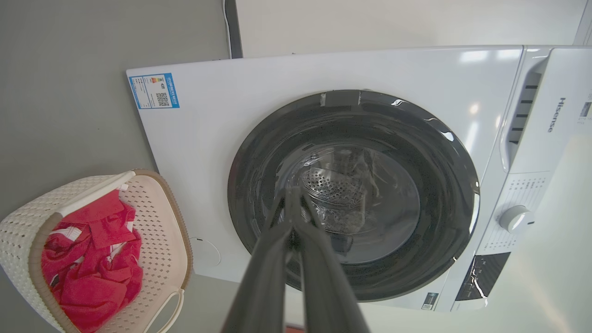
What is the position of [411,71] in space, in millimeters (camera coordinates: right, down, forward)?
(209, -193, 403)

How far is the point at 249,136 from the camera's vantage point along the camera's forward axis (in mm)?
456

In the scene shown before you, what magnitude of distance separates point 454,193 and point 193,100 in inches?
22.00

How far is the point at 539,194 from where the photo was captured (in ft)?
1.55

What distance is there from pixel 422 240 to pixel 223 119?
0.50 metres

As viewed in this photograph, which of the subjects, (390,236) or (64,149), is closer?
(64,149)

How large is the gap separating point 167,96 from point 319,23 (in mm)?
547

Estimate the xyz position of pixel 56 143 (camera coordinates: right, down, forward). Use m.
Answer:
(-0.415, -0.060, 0.374)

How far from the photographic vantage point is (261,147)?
18.42 inches

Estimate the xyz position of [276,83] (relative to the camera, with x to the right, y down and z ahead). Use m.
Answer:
(-0.037, -0.184, 0.442)

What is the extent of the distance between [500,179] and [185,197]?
28.95 inches

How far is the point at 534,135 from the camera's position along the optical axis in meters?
0.42

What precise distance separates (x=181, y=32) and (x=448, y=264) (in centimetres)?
94.7

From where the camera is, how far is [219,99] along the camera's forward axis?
18.48 inches

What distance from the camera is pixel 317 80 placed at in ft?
1.41

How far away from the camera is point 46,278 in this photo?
0.33 meters

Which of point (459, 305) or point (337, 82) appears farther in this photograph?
point (459, 305)

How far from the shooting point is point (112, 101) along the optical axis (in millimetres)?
471

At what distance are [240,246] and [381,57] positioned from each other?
0.57 metres

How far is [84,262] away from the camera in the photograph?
15.24 inches

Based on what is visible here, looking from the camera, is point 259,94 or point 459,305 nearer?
point 259,94
